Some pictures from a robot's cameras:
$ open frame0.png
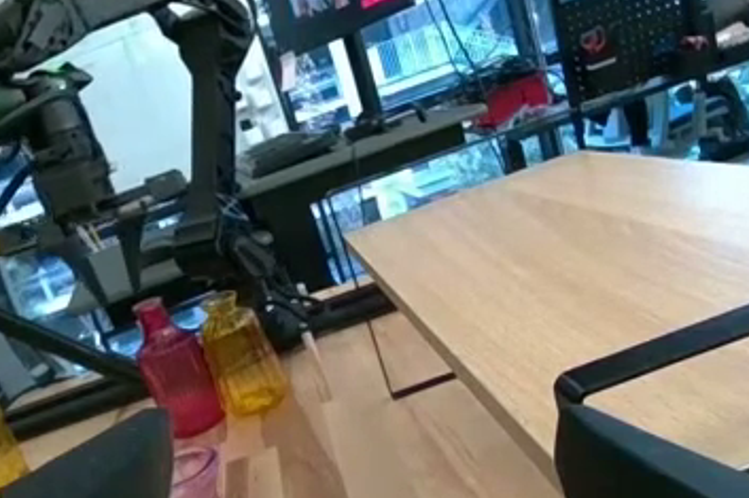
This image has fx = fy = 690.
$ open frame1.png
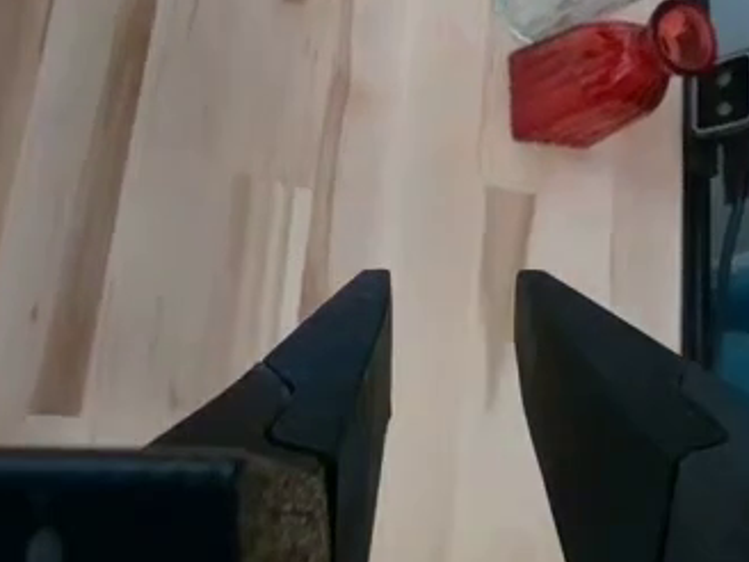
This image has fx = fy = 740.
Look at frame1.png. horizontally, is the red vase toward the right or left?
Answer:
right
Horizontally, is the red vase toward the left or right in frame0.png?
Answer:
left
